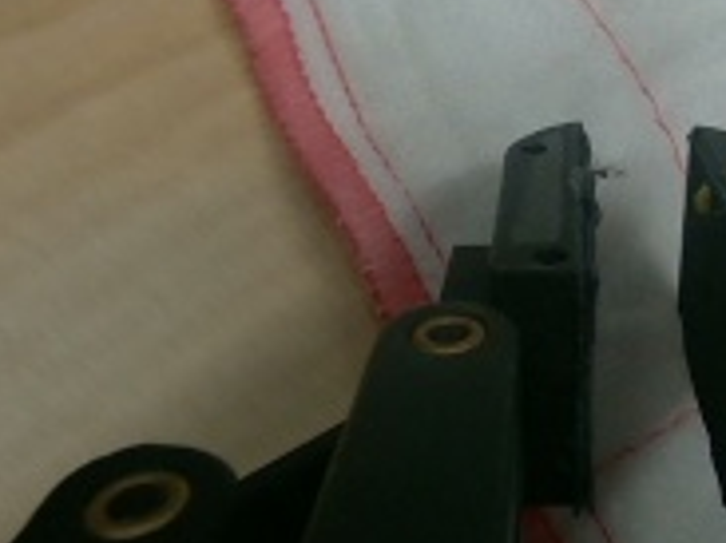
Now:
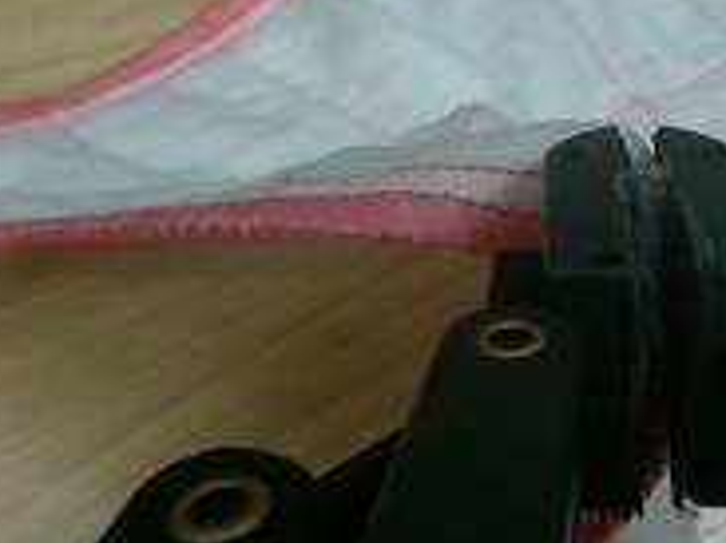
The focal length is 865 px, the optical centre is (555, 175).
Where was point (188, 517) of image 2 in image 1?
on the gripper
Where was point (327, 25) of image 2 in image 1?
out of view
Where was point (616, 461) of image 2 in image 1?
on the gripper
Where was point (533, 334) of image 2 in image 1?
on the gripper
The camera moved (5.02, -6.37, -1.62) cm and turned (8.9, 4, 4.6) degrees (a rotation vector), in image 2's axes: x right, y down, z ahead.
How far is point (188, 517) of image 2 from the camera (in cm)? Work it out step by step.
Match in image 1: it moves with the camera, so can't triangulate
Depth by eye ≈ 5.7 cm
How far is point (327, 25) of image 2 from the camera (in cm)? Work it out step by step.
Match in image 1: out of view, so can't triangulate
Depth by eye ≈ 22.6 cm
